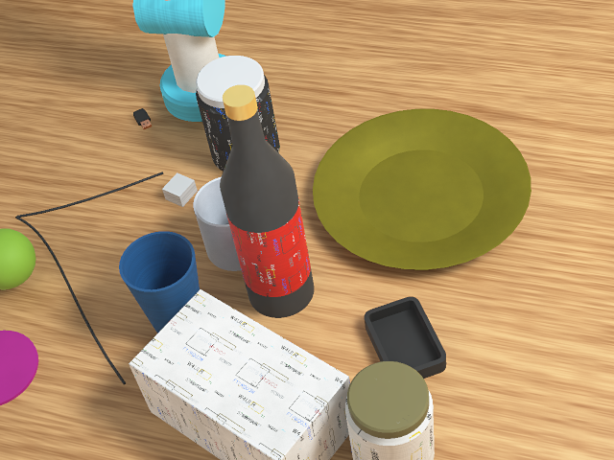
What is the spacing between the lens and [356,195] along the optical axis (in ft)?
3.992

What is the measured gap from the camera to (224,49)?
143.1 cm

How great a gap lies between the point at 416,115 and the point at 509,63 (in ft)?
0.561

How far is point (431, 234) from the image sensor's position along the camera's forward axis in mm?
1166

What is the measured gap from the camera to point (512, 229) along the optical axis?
1.133 m

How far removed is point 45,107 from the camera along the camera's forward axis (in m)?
1.392

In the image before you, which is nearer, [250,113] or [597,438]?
[250,113]

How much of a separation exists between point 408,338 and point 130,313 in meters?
0.319

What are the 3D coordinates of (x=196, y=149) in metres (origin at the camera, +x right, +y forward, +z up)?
(-0.145, 1.306, 0.106)

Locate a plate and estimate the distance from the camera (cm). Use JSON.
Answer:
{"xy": [421, 189], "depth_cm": 121.3}

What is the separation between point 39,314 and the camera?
1.159 meters

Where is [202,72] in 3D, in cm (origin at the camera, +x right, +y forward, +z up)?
(-12.5, 120.2, 19.0)

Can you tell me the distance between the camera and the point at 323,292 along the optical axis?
1.134m

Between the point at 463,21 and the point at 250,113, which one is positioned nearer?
the point at 250,113

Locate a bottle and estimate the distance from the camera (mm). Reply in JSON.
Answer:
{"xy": [264, 214], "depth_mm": 983}

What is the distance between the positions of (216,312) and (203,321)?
0.051ft

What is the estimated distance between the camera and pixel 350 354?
1.077m

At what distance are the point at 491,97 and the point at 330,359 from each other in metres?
0.446

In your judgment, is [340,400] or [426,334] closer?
[340,400]
